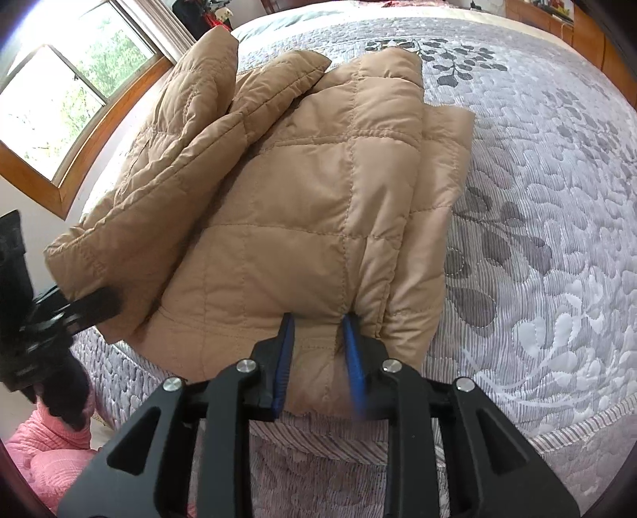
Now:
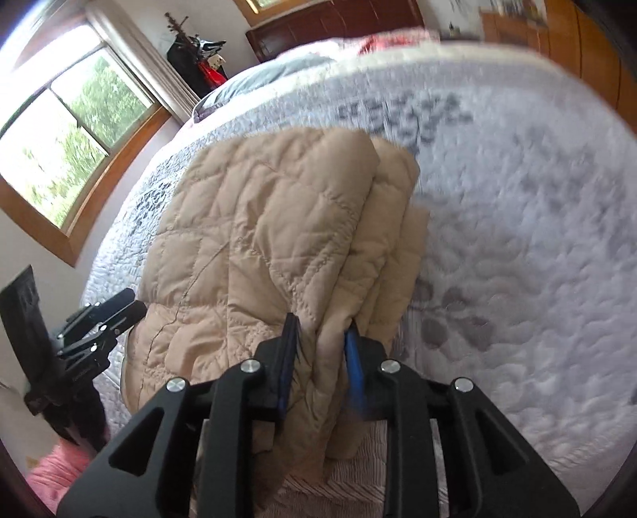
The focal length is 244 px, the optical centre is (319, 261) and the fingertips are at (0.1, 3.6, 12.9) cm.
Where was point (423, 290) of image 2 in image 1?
[479, 201]
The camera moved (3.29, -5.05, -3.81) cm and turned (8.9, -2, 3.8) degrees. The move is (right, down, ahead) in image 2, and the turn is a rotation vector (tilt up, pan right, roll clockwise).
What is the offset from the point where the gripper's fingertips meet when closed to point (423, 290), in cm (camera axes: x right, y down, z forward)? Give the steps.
Same point in image 1: (479, 201)
Lens distortion: too large to triangulate
Depth: about 18.2 cm
Right of the camera: about 8.3 cm
Down from the camera: about 2.3 cm
From the fingertips = (right, down, depth) - fingertips = (8.3, 2.3, 18.2) - (0.1, 3.6, 12.9) = (8.2, -1.3, 5.3) cm
Between the fingers? no
